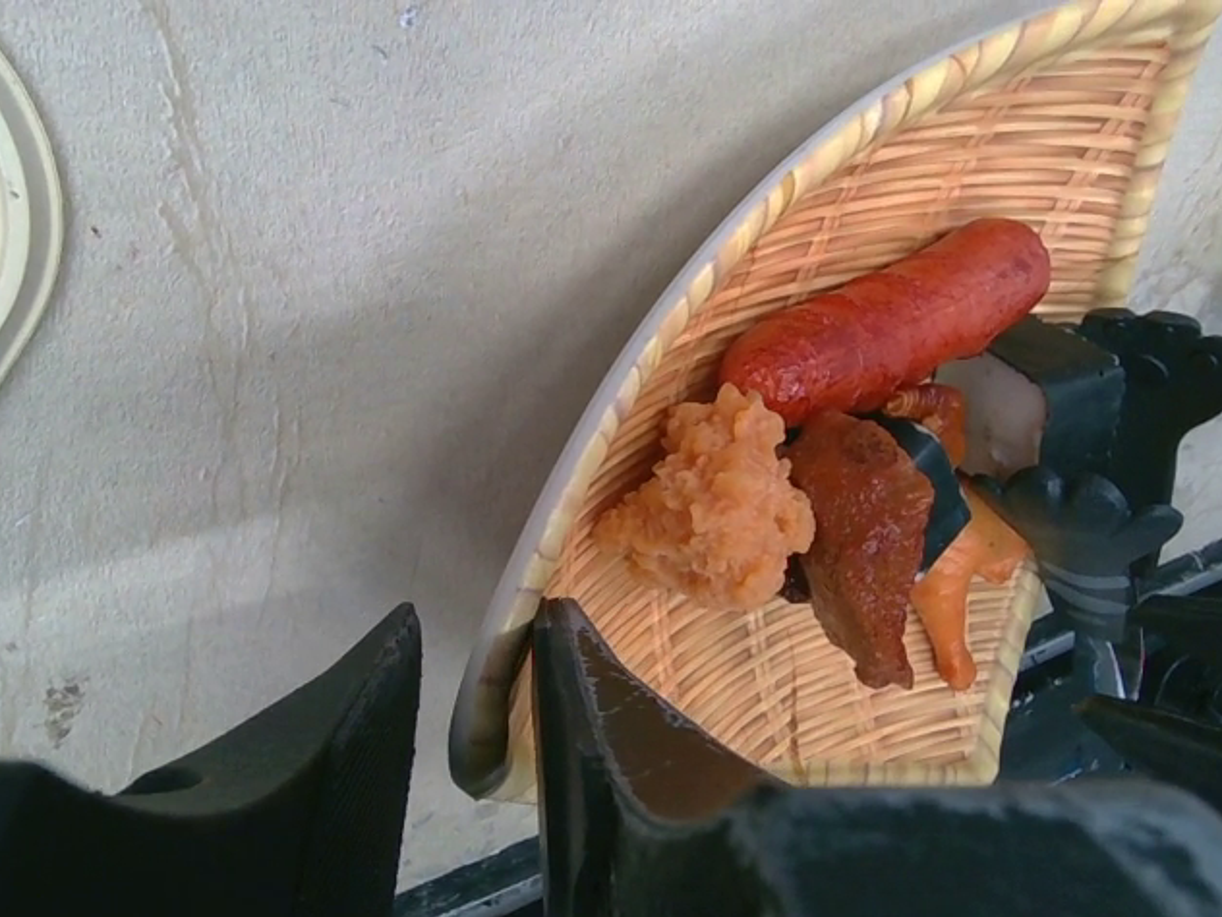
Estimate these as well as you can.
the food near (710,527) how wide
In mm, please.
32 mm.
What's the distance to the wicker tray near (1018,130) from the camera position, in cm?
19.0 cm.
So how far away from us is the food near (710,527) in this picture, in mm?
152 mm.
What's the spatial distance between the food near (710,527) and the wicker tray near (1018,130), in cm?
12.5 cm.
